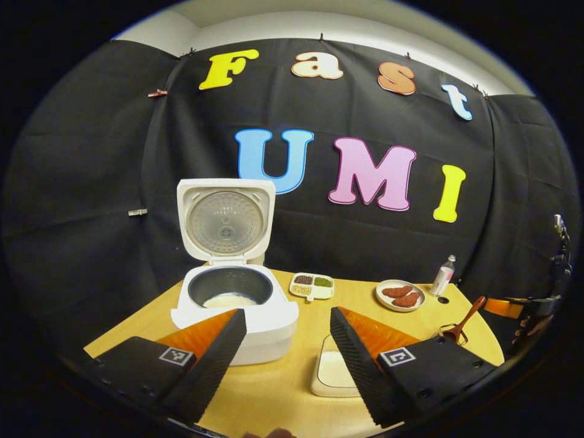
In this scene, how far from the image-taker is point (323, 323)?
48.9 centimetres

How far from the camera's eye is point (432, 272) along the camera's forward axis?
30.61 inches

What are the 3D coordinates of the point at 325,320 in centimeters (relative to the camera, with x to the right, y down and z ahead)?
(10.4, 34.5, 50.6)

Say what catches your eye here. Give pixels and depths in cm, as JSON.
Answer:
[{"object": "white rice cooker", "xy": [264, 328], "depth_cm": 25.6}]

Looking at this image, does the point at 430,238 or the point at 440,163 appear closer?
the point at 440,163

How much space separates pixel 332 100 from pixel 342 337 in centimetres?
89.6

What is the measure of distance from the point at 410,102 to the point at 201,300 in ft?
3.829

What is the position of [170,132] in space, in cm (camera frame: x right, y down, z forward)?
(-61.8, -50.8, 76.3)

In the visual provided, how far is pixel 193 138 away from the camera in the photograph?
0.775 meters

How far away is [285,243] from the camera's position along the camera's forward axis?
2.784 ft

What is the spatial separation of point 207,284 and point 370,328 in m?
0.472

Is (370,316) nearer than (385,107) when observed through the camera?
Yes

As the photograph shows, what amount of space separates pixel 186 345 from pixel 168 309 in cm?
53.0

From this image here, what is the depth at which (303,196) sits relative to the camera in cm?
80.1

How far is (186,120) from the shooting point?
744mm

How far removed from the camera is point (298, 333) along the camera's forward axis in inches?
17.46

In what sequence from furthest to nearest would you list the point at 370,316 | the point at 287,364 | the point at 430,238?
the point at 430,238 → the point at 370,316 → the point at 287,364

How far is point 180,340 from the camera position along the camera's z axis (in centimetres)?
8.1
